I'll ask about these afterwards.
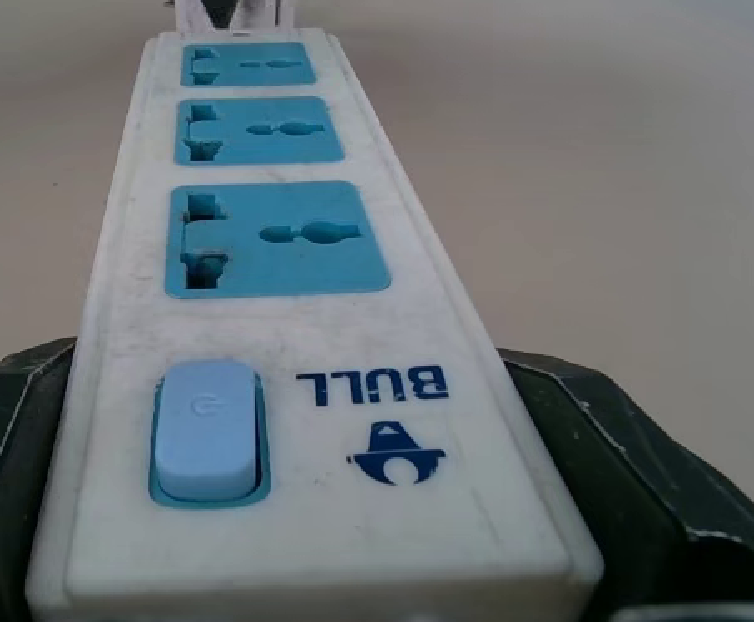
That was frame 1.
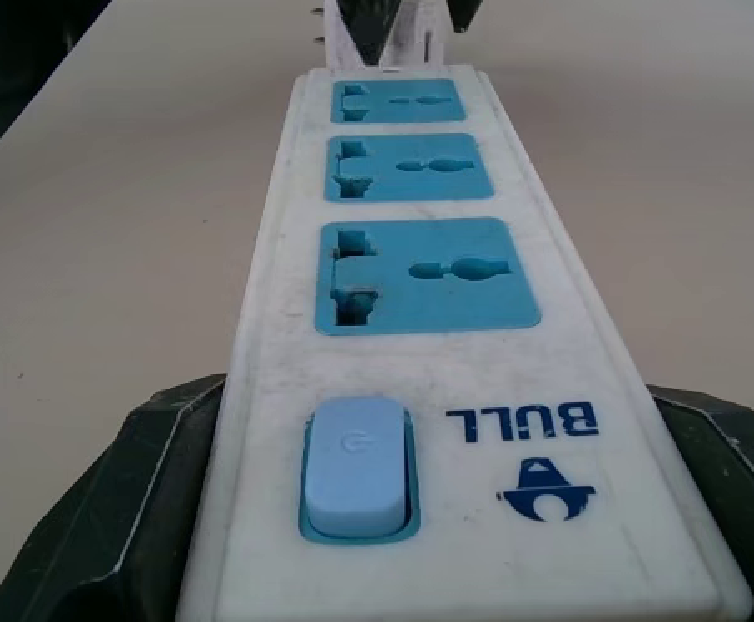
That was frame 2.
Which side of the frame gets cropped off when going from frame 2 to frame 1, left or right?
left
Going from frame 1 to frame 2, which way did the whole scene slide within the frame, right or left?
right
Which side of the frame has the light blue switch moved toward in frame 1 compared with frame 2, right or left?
left
